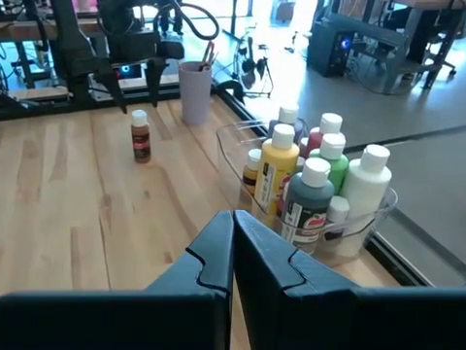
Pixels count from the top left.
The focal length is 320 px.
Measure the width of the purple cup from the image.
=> Looks like 68 millimeters.
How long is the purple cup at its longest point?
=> I make the purple cup about 142 millimeters.
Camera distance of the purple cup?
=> About 700 millimeters from the camera.
